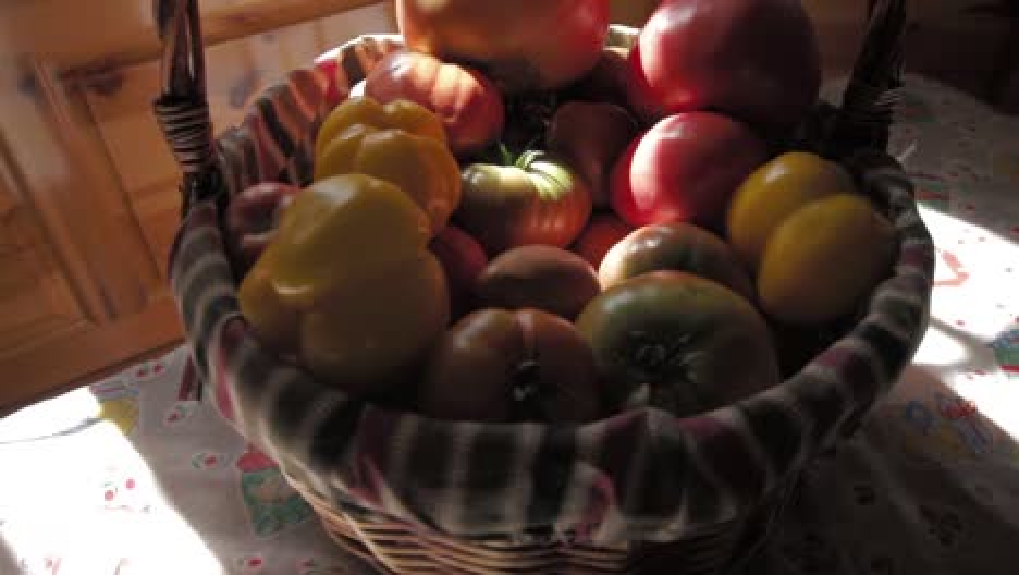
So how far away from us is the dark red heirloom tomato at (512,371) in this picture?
43.8 centimeters
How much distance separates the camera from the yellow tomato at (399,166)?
50.6 centimeters
